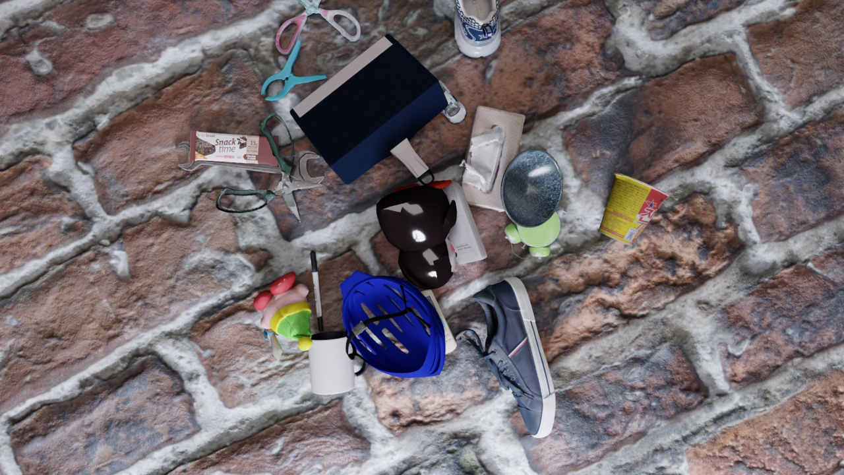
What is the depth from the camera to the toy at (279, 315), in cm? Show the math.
Edge pixels: (279, 277), (305, 351)
Actual size across the view ≈ 14.0 cm
Apparent size = sqrt((305 - 279)^2 + (351 - 277)^2) = 78 px
Focal length ≈ 610 px
Depth = focal length * actual size / apparent size = 610 * 14.0 / 78 = 109.5 cm
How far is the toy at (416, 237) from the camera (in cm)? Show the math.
Edge pixels: (421, 185), (421, 290)
Actual size across the view ≈ 18.4 cm
Apparent size = 290 - 185 = 105 px
Depth = focal length * actual size / apparent size = 610 * 18.4 / 105 = 106.9 cm
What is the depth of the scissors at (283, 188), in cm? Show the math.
Edge pixels: (277, 113), (219, 210)
Actual size across the view ≈ 20.4 cm
Apparent size = sqrt((277 - 219)^2 + (210 - 113)^2) = 113 px
Depth = focal length * actual size / apparent size = 610 * 20.4 / 113 = 110.1 cm
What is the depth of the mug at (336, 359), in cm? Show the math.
Edge pixels: (336, 331), (336, 394)
Actual size across the view ≈ 11.5 cm
Apparent size = 394 - 331 = 63 px
Depth = focal length * actual size / apparent size = 610 * 11.5 / 63 = 111.3 cm
